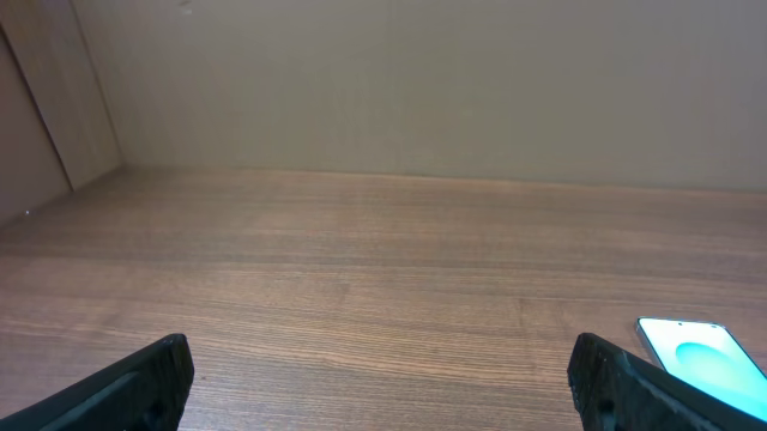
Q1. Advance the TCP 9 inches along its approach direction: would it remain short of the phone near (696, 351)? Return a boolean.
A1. False

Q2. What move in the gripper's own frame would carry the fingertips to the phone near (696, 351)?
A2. Right 251 millimetres, then down 160 millimetres, then forward 159 millimetres

